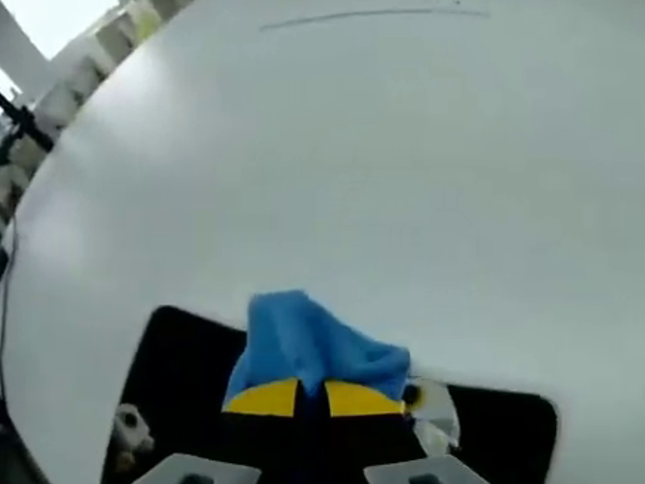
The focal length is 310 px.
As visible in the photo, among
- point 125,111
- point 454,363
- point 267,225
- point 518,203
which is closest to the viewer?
point 454,363

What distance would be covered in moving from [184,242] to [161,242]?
23mm

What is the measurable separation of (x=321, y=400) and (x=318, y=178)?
13.6 centimetres

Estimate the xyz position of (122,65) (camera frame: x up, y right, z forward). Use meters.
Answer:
(0.428, -0.470, 0.548)

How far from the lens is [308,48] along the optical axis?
11.46 inches

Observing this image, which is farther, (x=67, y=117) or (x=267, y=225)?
(x=67, y=117)

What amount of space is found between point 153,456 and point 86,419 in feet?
0.265

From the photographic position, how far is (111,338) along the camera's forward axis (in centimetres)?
17.8

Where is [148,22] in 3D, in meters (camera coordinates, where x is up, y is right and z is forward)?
(2.675, -2.024, 2.649)

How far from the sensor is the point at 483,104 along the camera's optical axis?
19.2cm

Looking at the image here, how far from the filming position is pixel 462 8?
10.87 inches

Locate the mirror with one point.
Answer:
(175, 375)

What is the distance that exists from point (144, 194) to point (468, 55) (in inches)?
12.52

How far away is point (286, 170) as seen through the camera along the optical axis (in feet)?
0.675

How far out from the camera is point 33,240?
0.955 ft

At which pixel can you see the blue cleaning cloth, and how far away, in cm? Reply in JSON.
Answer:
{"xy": [312, 344], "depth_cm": 11.4}

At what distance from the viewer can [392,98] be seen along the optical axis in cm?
21.6

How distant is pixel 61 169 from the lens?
36.1 centimetres

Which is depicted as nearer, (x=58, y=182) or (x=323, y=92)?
(x=323, y=92)
